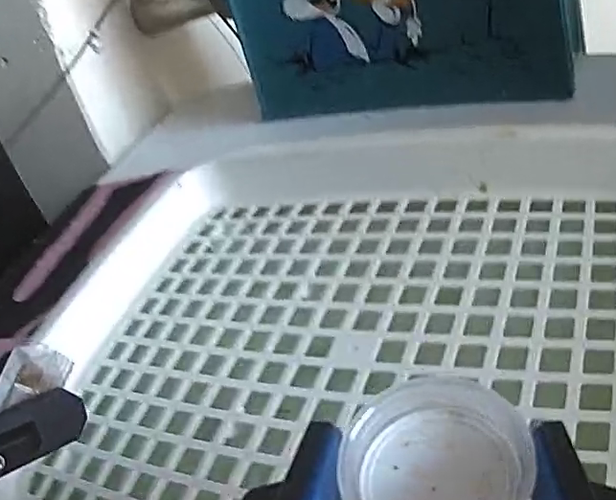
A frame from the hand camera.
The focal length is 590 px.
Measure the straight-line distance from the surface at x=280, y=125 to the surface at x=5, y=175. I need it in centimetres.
About 29.1 cm
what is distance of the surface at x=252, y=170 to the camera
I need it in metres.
About 0.348 m
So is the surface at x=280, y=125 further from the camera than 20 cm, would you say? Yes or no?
Yes
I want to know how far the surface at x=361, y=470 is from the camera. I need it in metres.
About 0.127 m
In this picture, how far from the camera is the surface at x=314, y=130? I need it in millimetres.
About 444 mm
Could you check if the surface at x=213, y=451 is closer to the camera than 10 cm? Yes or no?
No
